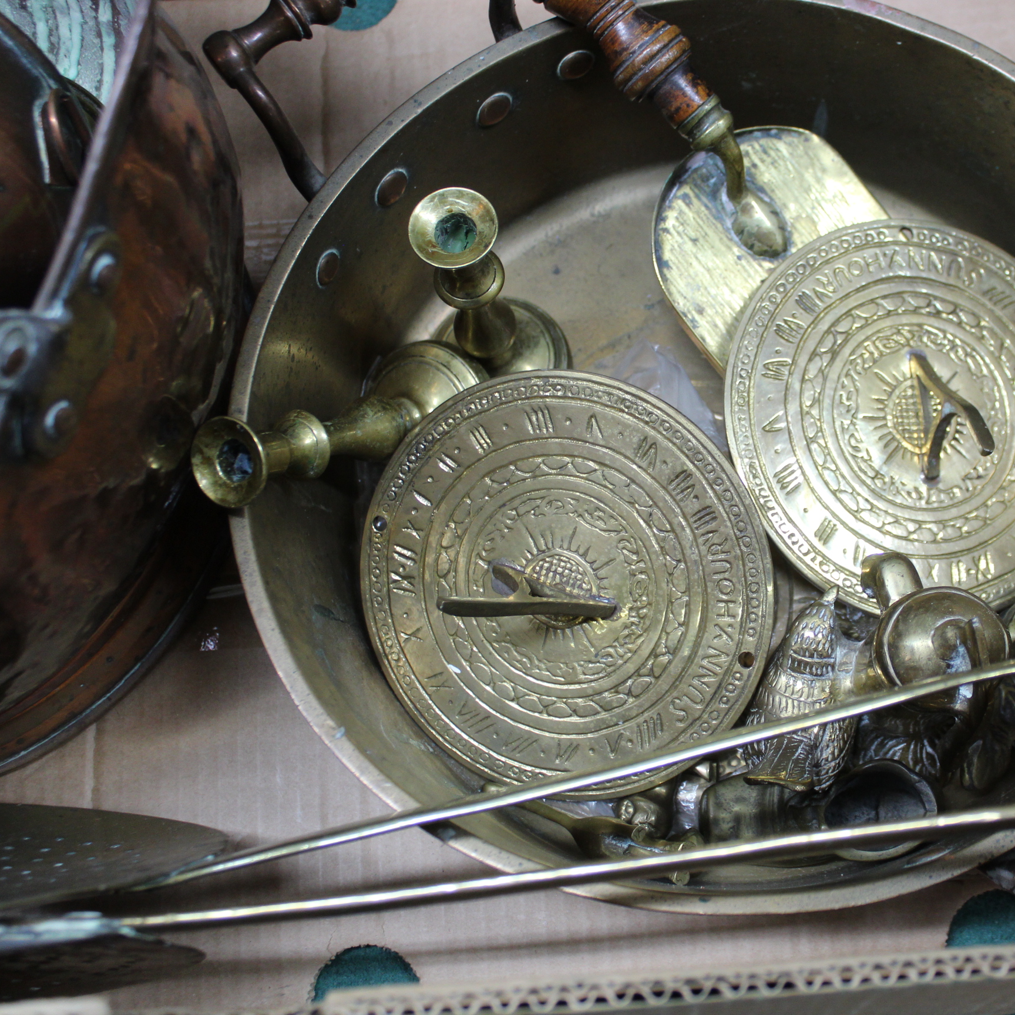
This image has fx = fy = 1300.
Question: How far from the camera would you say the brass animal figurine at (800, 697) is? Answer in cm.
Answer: 50.1 cm

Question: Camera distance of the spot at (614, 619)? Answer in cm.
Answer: 51.0 cm

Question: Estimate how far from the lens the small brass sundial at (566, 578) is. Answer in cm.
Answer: 51.1 cm

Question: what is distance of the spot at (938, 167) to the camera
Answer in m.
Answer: 0.579 m

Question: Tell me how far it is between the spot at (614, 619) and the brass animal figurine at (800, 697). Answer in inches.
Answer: 3.1 in

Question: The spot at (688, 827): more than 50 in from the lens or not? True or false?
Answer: False

